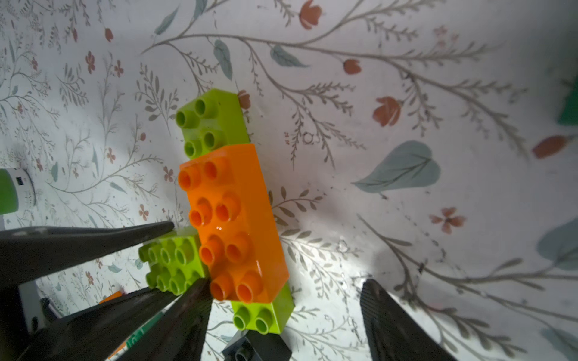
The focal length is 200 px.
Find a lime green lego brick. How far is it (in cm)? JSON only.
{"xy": [209, 119], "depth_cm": 10.2}
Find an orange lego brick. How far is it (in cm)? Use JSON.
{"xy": [221, 182], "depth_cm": 8.6}
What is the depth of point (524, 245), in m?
0.076
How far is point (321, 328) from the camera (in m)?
0.121
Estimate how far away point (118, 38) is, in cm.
16.1
